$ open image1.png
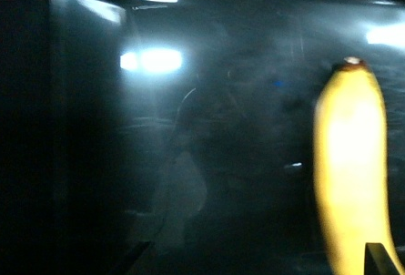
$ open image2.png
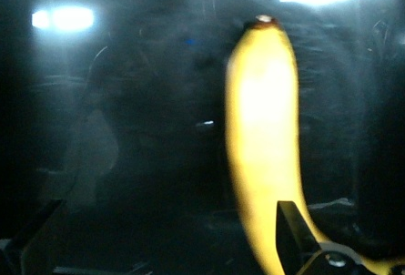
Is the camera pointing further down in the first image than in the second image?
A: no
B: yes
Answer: A: no
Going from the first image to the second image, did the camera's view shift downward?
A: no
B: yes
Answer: B: yes
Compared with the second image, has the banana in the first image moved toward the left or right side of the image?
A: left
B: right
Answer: B: right
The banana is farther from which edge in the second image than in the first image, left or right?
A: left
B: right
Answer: B: right
